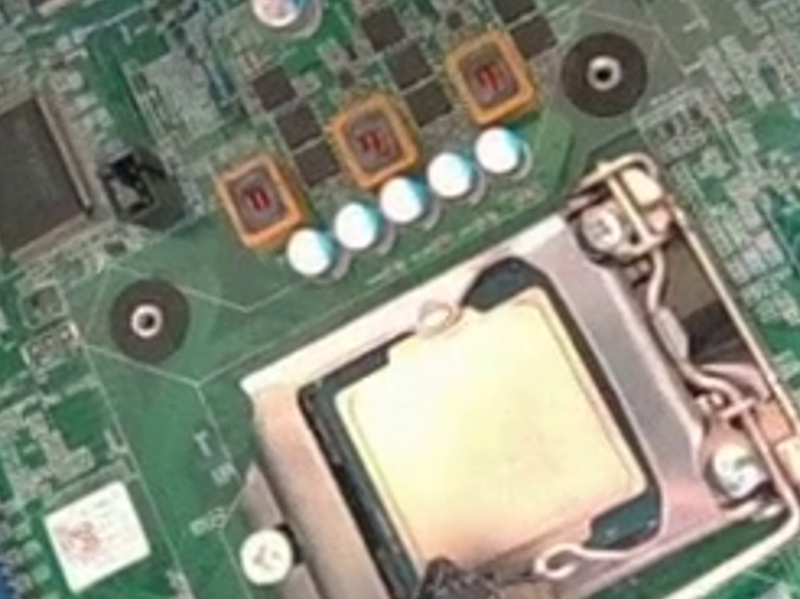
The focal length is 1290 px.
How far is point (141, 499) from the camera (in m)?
0.18
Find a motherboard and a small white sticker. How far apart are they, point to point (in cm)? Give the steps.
Motherboard: at (499, 157), depth ≈ 17.7 cm
Small white sticker: at (95, 538), depth ≈ 18.4 cm
Offset across the image ≈ 7.9 cm
Depth offset = 18.4 - 17.7 = 0.7 cm
Total distance = sqrt(offset across the image^2 + depth offset^2) = sqrt(7.9^2 + 0.7^2) = 7.9 cm
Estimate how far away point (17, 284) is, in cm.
19.4
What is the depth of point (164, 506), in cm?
18.4
